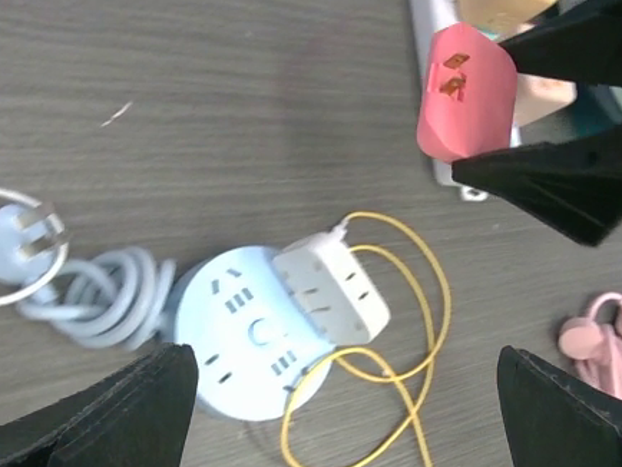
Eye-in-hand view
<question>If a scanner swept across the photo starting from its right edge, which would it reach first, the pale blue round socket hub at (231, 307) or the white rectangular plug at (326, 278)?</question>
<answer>the white rectangular plug</answer>
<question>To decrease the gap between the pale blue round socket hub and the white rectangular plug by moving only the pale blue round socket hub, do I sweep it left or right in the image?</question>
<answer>right</answer>
